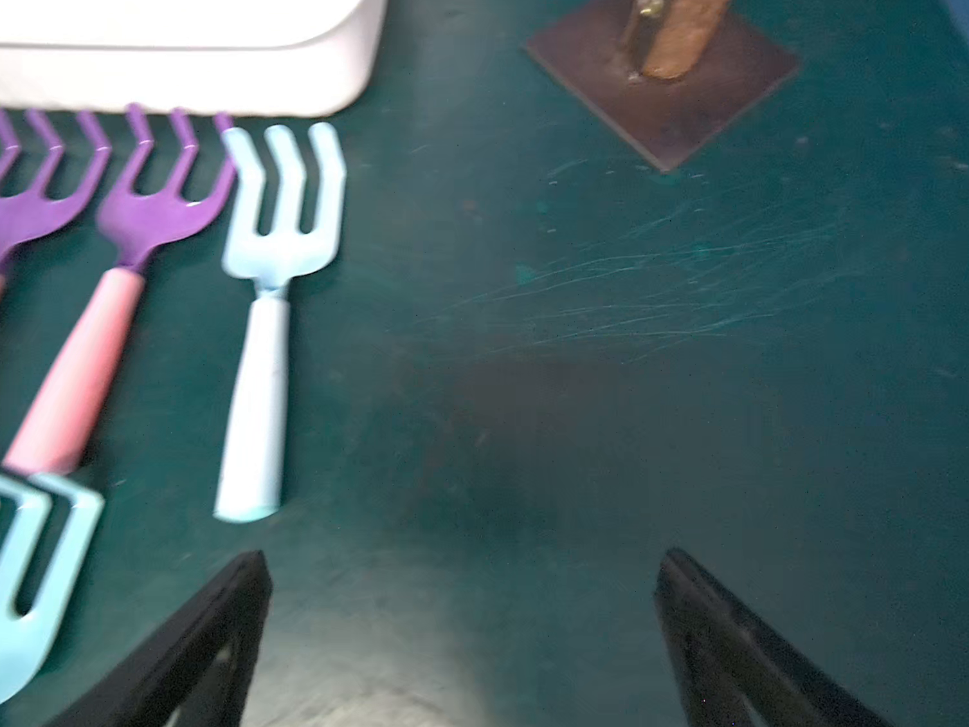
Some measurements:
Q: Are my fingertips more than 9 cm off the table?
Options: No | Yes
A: Yes
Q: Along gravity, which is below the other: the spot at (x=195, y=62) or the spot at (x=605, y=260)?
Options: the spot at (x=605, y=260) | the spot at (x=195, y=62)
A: the spot at (x=605, y=260)
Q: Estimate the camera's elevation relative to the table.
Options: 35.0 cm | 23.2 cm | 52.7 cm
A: 23.2 cm
